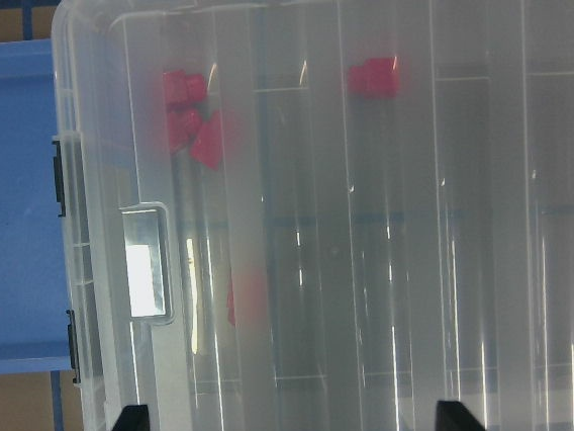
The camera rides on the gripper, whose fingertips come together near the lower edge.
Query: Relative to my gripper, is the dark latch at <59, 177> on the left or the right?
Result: left
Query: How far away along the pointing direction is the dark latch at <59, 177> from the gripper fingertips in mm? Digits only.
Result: 148
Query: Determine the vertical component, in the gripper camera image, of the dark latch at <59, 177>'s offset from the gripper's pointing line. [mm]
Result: 84 up
